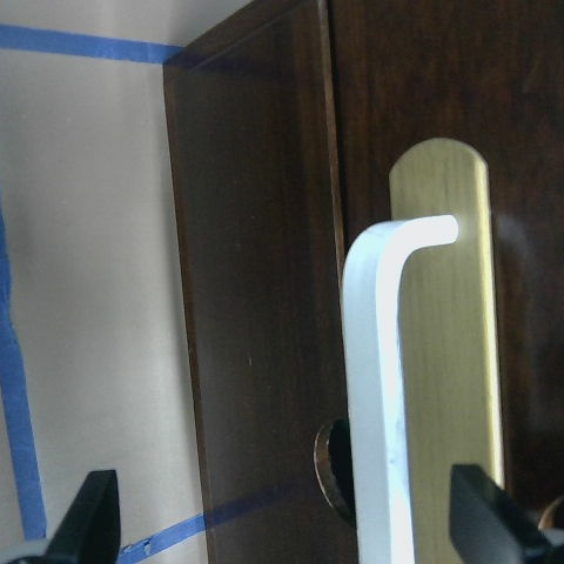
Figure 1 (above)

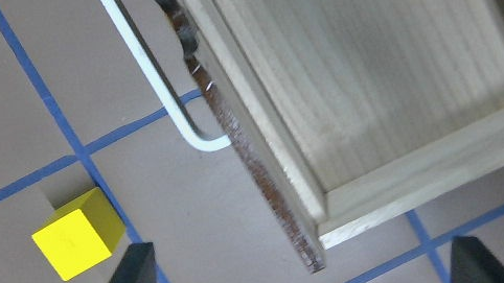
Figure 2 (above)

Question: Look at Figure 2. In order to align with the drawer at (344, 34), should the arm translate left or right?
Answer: Right, judging by the image.

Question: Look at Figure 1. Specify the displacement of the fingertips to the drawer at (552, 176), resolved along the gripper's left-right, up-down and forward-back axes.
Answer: I'd say 61 mm right, 86 mm up and 26 mm back.

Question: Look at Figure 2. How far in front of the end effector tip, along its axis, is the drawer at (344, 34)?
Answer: 156 mm in the pointing direction.

